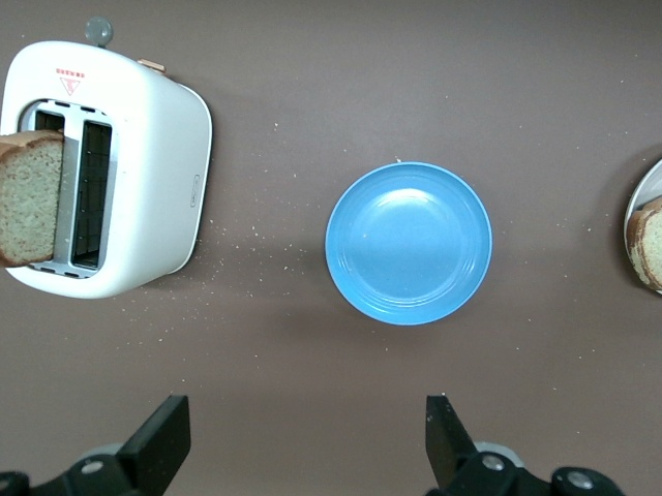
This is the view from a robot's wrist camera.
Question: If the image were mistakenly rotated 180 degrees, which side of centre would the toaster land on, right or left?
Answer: right

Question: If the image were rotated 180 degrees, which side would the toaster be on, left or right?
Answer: right

